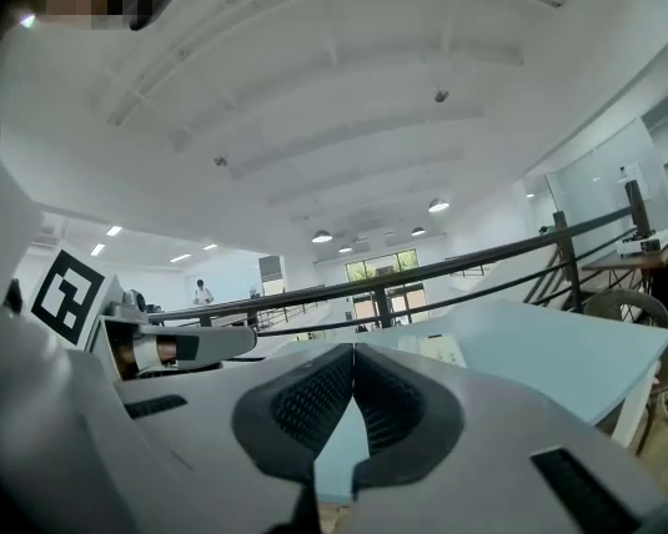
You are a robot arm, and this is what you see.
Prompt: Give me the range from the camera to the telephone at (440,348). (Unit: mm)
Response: 437

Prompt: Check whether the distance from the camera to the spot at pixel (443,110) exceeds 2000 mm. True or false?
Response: True.

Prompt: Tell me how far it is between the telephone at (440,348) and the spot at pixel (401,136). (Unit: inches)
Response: 166.7

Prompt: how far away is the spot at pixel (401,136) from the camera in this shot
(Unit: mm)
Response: 3250

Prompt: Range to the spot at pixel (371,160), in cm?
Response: 403.7

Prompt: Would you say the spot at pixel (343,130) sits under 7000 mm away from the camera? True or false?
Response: True.

